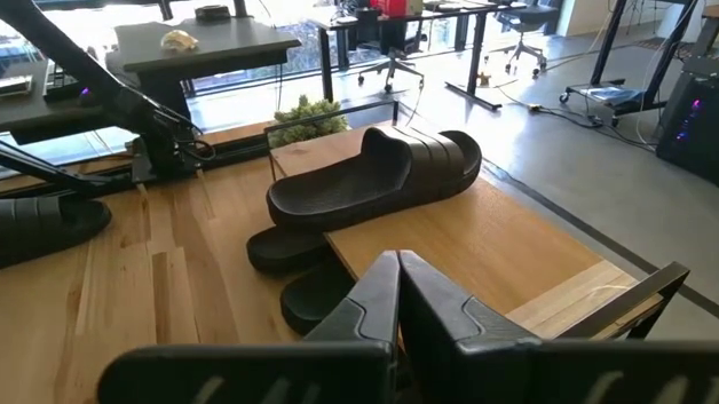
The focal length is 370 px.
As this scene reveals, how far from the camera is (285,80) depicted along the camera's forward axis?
131.99 inches

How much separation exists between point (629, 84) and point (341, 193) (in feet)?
12.970

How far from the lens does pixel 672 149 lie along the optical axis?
2415mm

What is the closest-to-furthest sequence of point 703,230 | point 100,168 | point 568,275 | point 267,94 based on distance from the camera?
point 568,275, point 100,168, point 703,230, point 267,94

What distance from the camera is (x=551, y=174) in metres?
2.275

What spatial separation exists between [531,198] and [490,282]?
1984 mm

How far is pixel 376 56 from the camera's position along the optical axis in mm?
3538

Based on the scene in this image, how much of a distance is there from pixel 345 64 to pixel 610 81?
7.849 feet

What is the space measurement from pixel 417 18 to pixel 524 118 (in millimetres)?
1190

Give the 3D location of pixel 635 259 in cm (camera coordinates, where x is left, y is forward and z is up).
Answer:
(-127.8, 167.9, -26.5)

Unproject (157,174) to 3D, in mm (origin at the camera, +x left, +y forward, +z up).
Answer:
(382, 705, 52)

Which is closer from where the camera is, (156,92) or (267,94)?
(156,92)

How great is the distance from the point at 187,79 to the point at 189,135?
29.9 cm

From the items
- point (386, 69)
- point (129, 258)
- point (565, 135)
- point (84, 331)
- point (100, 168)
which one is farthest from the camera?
point (386, 69)

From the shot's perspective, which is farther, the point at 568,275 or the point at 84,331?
the point at 84,331

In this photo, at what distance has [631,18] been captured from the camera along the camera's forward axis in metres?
4.186

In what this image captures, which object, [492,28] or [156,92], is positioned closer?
[156,92]

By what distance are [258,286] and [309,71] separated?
3215 millimetres

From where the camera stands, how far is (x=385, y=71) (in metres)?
3.614

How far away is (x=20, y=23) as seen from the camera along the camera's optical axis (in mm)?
488

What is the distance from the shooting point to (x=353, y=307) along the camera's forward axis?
7.0cm

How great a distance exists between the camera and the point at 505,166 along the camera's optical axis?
2.366 m

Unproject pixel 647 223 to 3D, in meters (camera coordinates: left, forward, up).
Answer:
(-1.487, 1.874, -0.112)
